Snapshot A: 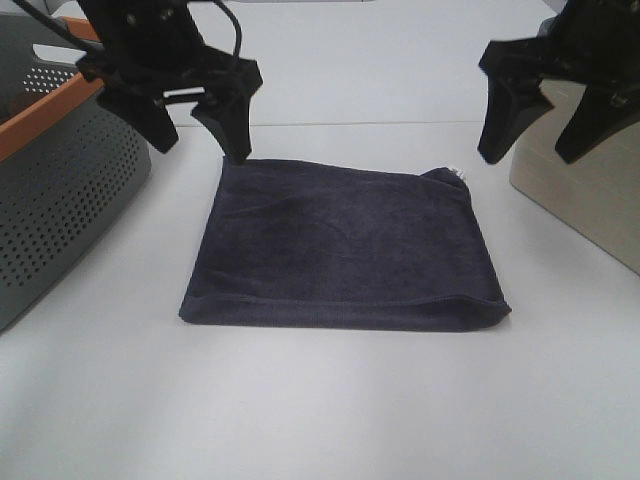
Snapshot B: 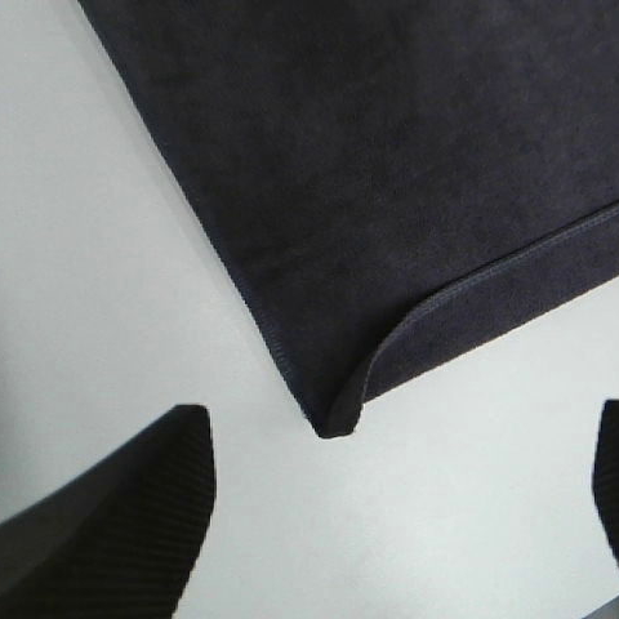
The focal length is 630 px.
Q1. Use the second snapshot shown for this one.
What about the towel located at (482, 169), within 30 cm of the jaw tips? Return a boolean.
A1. True

